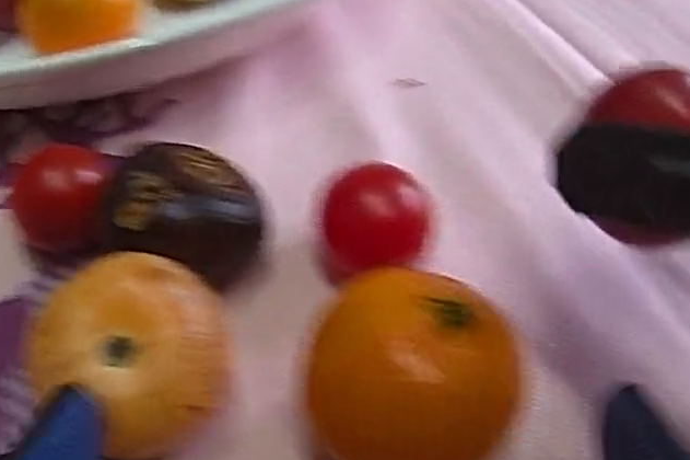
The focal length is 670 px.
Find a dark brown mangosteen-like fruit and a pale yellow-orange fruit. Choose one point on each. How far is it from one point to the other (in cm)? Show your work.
Dark brown mangosteen-like fruit: at (187, 207), depth ~ 15.3 cm
Pale yellow-orange fruit: at (131, 366), depth ~ 12.3 cm
Offset across the image ~ 3.1 cm
Depth offset = 15.3 - 12.3 = 3.0 cm
Total distance = sqrt(offset across the image**2 + depth offset**2) = sqrt(3.1**2 + 3.0**2) = 4.3 cm
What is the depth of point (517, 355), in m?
0.123
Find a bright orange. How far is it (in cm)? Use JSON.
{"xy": [410, 379], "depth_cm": 11.4}
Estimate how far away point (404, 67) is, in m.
0.236
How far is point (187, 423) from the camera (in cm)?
12.7
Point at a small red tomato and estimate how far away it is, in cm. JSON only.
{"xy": [58, 191], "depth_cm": 16.0}
